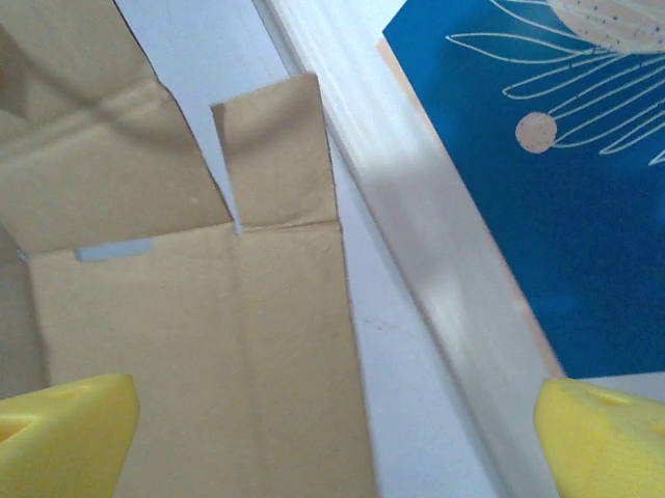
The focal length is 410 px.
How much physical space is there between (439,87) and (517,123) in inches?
3.66

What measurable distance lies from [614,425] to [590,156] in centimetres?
32.7

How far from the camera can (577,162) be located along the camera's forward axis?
341 mm

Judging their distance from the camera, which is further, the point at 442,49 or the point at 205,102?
the point at 205,102

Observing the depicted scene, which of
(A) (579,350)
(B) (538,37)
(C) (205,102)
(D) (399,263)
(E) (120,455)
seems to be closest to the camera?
(E) (120,455)

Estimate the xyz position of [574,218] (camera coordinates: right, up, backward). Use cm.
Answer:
(21.4, 2.7, -35.6)

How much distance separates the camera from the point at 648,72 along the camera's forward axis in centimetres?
29.0

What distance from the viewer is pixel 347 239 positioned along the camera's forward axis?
490 mm

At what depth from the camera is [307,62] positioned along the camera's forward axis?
1.816 ft

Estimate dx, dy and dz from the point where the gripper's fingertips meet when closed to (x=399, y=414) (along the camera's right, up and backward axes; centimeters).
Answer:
(7.3, -14.6, -34.7)

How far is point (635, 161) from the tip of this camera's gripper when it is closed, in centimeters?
33.4

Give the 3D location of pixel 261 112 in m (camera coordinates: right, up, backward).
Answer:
(-0.022, 0.044, -0.131)

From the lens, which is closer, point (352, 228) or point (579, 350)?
point (579, 350)

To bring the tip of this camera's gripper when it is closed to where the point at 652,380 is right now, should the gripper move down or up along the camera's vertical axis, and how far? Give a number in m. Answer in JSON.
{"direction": "down", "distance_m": 0.078}

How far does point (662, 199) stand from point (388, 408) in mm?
310

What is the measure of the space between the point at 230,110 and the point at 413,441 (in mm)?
413

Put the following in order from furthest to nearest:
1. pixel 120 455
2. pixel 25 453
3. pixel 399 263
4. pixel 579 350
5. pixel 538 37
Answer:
pixel 399 263, pixel 579 350, pixel 538 37, pixel 120 455, pixel 25 453

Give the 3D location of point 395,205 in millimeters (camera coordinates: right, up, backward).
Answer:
(81, 54, -510)

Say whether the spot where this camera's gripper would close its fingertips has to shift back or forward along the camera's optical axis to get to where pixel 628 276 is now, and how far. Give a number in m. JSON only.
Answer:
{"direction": "forward", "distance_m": 0.242}

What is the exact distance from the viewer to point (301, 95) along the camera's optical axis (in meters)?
0.126

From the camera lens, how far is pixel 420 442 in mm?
441

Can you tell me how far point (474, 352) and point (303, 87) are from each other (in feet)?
1.419

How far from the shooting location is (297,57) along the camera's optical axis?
56.0cm

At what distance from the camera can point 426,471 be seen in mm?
432

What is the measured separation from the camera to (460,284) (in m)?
0.467

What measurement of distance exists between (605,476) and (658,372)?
356 millimetres

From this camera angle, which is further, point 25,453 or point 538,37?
point 538,37
